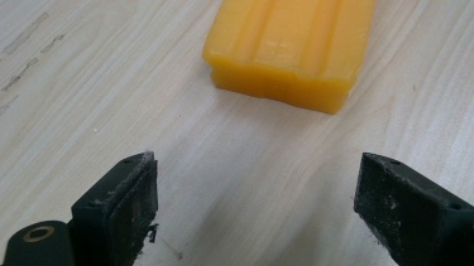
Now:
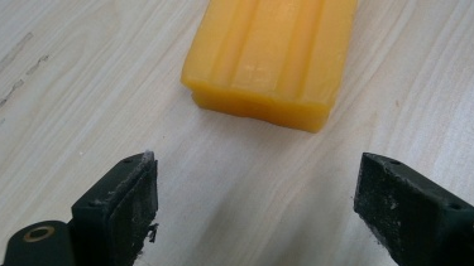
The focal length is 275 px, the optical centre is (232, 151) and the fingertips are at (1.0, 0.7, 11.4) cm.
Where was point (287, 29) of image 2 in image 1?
[309, 8]
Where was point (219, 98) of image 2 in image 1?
[239, 76]
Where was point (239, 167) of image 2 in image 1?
[256, 146]
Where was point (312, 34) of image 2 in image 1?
[335, 13]
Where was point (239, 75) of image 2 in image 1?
[261, 50]
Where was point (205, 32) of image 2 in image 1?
[227, 9]
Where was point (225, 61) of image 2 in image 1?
[248, 37]
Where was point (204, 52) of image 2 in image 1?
[226, 28]
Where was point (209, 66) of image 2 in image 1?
[231, 42]
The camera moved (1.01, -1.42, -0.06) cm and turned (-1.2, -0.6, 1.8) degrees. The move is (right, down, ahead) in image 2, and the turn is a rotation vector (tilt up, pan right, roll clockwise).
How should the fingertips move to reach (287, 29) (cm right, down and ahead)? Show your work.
Same point in image 1: (309, 8)
Lens distortion: small
Without the rotation = (309, 8) rotated by (1.2, 0.6, -1.8) degrees = (308, -2)
Shift in y = -2 - 29 = -31 px
Pixels from centre = -2 - 151 = -153 px
Depth = (focal length · move down - pixels from centre · move ahead) / shift = (275 · (-1.42) - (-153) · (-0.06)) / (-31) = (-390.5 - 9.18) / (-31) = -399.68 / (-31) = 12.9 cm
Right of the camera = (x - centre x) · depth / focal length = (287 - 232) · 12.9 / 275 = 2.6 cm
Down from the camera = (y - centre y) · depth / focal length = (29 - 151) · 12.9 / 275 = -5.7 cm
From the fingertips = (right, down, depth) - fingertips = (2.6, -5.7, 12.9) - (1.0, 0.7, 11.4) = (1.6, -6.4, 1.5) cm
Between the fingers? no
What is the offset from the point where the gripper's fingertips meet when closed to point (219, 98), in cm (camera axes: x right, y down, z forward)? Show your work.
Same point in image 1: (239, 76)
Lens distortion: small
Without the rotation = (239, 76) rotated by (1.2, 0.6, -1.8) degrees = (239, 70)
Shift in y = 70 - 98 = -28 px
Pixels from centre = 70 - 151 = -81 px
Depth = (focal length · move down - pixels from centre · move ahead) / shift = (275 · (-1.42) - (-81) · (-0.06)) / (-28) = (-390.5 - 4.86) / (-28) = -395.36 / (-28) = 14.1 cm
Right of the camera = (x - centre x) · depth / focal length = (219 - 232) · 14.1 / 275 = -0.7 cm
Down from the camera = (y - centre y) · depth / focal length = (98 - 151) · 14.1 / 275 = -2.7 cm
From the fingertips = (right, down, depth) - fingertips = (-0.7, -2.7, 14.1) - (1.0, 0.7, 11.4) = (-1.7, -3.4, 2.7) cm
Between the fingers? no
